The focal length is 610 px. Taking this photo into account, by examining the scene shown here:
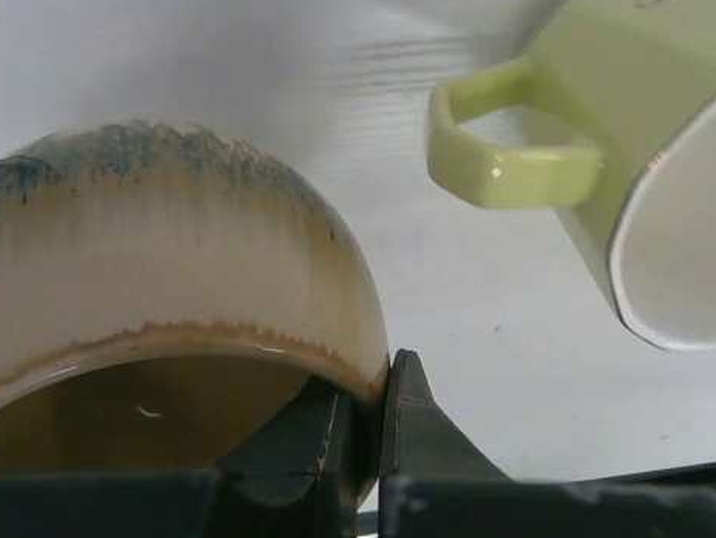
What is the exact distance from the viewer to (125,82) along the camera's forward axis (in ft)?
0.69

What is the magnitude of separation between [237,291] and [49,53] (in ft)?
0.51

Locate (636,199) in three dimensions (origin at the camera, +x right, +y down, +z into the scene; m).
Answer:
(0.058, -0.014, 0.122)

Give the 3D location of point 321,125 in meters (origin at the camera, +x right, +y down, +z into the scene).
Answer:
(-0.013, -0.053, 0.226)

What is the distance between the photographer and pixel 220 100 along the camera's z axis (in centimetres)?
21.8

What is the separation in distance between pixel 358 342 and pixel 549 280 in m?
0.19

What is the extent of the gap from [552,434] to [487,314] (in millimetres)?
113

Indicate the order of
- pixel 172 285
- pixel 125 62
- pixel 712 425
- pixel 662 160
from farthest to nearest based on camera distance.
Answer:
pixel 712 425 → pixel 125 62 → pixel 662 160 → pixel 172 285

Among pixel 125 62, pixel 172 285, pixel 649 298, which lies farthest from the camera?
pixel 125 62

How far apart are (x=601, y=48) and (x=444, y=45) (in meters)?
0.07

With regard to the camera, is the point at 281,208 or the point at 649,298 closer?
the point at 281,208

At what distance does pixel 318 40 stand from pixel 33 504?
19.6 centimetres

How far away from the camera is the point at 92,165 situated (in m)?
0.10

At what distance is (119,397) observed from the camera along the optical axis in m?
0.14

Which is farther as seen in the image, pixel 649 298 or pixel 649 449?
pixel 649 449

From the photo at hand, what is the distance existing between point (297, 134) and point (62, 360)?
0.16 m

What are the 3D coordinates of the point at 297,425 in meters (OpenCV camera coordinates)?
(-0.009, 0.024, 0.095)

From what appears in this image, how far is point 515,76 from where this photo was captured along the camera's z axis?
0.18 meters

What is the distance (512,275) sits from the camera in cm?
27.7

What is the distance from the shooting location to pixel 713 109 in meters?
0.11

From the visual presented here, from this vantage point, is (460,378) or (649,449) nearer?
(460,378)

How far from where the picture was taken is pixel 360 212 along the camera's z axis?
9.84 inches

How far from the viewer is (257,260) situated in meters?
0.10
